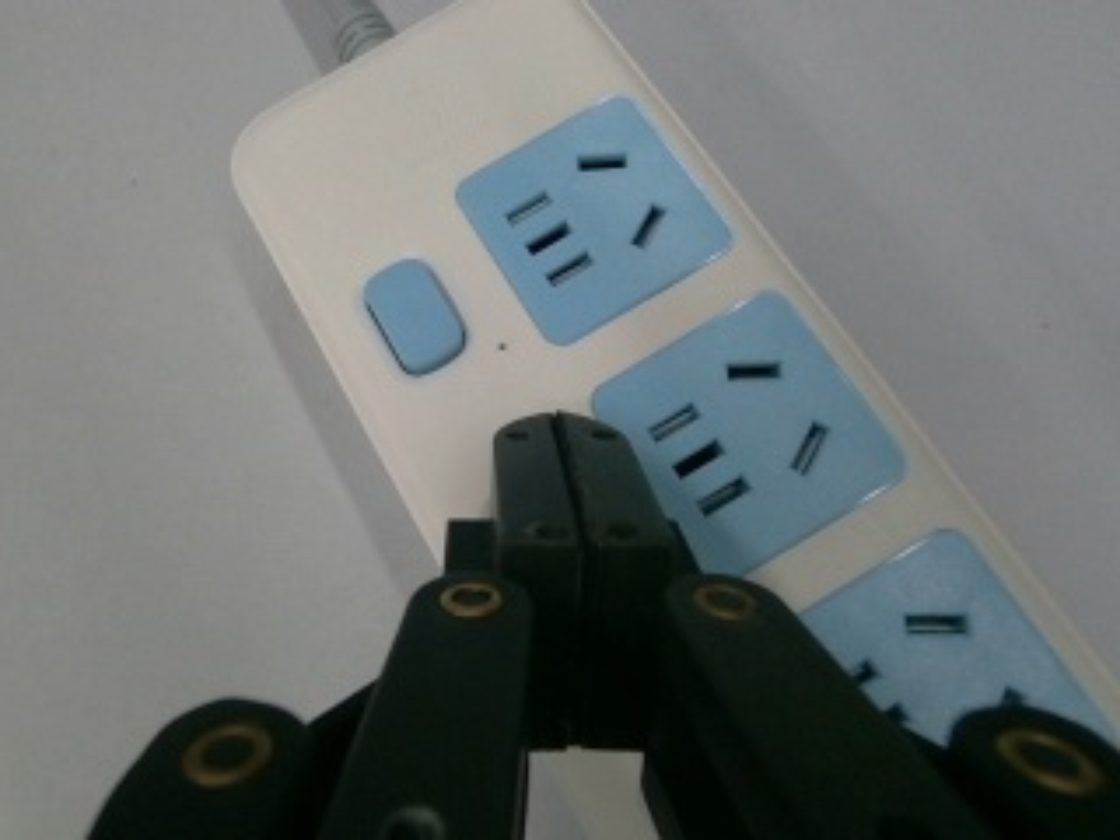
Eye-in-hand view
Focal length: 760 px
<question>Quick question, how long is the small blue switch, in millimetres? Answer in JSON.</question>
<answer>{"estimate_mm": 19}</answer>
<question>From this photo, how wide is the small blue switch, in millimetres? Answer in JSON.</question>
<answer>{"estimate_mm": 12}</answer>
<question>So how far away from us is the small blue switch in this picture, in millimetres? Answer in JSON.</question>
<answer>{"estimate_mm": 120}</answer>
